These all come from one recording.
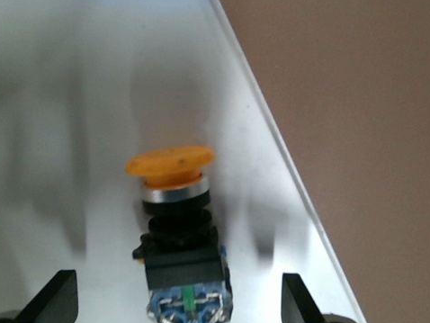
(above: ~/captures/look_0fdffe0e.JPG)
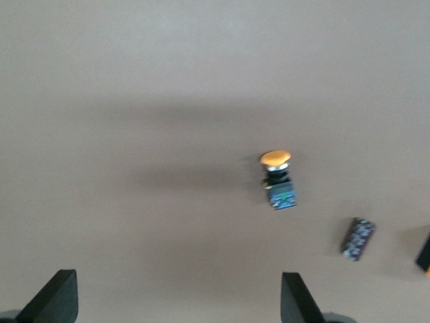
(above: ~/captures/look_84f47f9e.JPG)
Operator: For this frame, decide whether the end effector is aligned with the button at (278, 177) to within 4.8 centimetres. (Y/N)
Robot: N
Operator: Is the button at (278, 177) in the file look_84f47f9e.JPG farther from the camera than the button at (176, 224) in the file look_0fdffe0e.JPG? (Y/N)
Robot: Y
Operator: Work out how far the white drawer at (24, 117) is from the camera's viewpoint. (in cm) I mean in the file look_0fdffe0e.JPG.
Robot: 17.5 centimetres
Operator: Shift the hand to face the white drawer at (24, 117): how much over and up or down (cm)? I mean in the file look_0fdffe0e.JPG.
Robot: left 8.1 centimetres / up 7.7 centimetres
